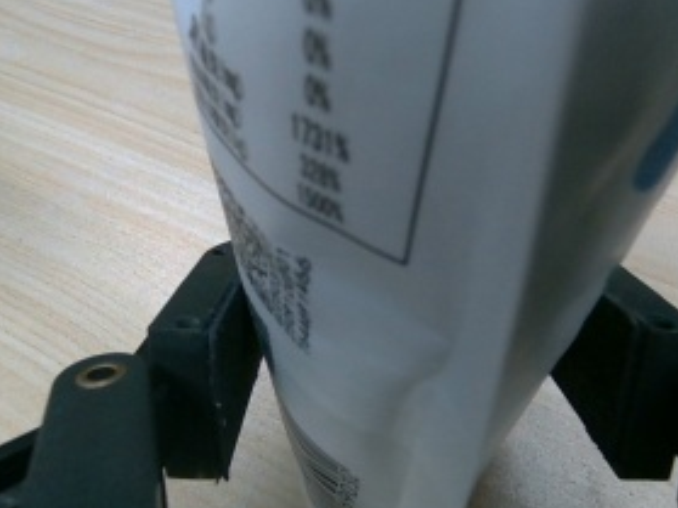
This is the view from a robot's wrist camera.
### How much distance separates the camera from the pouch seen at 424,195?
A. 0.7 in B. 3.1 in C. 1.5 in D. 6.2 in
C.

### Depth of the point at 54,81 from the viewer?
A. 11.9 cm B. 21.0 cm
B.

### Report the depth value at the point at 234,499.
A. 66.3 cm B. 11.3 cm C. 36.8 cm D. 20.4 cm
B.

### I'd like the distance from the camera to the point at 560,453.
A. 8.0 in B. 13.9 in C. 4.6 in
C.

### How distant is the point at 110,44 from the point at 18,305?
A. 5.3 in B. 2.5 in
A.

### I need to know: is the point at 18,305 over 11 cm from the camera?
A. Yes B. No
A.

